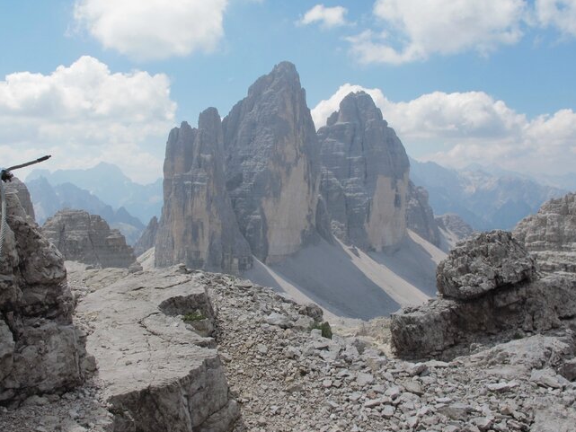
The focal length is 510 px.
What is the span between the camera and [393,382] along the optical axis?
365 inches

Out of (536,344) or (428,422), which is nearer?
(428,422)

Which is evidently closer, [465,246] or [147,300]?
[147,300]

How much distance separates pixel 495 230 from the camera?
16.6 meters

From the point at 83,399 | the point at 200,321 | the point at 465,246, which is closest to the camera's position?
the point at 83,399

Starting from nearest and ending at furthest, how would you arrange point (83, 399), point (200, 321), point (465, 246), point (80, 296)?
point (83, 399)
point (200, 321)
point (80, 296)
point (465, 246)

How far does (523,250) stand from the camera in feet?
52.7

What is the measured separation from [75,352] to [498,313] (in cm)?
1239

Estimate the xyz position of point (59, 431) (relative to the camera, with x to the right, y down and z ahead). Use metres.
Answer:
(-2.92, 2.76, 6.59)

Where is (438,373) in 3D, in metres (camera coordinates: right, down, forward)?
(2.85, 2.97, 9.72)

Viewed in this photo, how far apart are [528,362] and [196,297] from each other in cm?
733

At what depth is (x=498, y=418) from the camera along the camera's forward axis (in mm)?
8108

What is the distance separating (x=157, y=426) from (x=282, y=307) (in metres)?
5.83

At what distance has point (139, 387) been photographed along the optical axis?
782 cm

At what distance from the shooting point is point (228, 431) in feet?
27.6

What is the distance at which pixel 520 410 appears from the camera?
8.32 metres

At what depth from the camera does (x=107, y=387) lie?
786cm

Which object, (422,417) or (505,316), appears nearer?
(422,417)

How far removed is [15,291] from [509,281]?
1316cm

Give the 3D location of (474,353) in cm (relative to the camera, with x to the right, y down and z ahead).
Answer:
(503, 369, 1382)

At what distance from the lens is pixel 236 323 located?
11842 mm

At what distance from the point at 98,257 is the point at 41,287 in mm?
46966

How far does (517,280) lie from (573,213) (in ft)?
76.8
